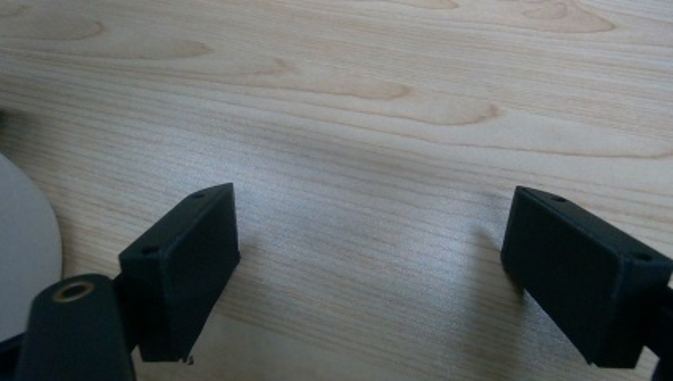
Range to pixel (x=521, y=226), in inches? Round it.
3 inches
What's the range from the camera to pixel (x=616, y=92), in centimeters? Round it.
13 centimeters
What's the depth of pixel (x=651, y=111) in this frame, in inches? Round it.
5 inches
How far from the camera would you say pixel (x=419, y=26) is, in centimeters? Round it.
15 centimeters
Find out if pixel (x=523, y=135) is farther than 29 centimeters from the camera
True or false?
False
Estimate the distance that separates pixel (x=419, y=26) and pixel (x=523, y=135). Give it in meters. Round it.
0.07 meters
